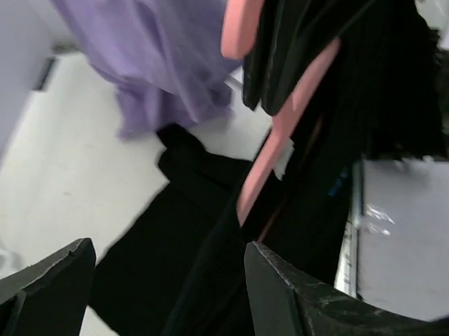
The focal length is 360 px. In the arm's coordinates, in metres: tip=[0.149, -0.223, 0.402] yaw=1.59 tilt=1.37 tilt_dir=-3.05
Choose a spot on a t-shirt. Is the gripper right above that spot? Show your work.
T-shirt: pixel (207, 306)
Where the gripper would land: (211, 290)
Error right in the image ≈ -0.006 m
Error up in the image ≈ -0.007 m
Image right, in the arm's axes = (cos(yaw), sin(yaw)) = (cos(1.59), sin(1.59)) = (-0.019, 1.000)
Image up, in the arm's axes = (-sin(yaw), cos(yaw)) = (-1.000, -0.019)
Move = error right * image right + error up * image up = -0.006 * (-0.019, 1.000) + (-0.007) * (-1.000, -0.019) = (0.007, -0.006) m
Goal = tip + move = (0.149, -0.223) + (0.007, -0.006) = (0.156, -0.229) m
Distance to move = sqrt(0.007^2 + (-0.006)^2) = 0.009 m
Lined up (within 0.02 m)? 0.009 < 0.02, so yes
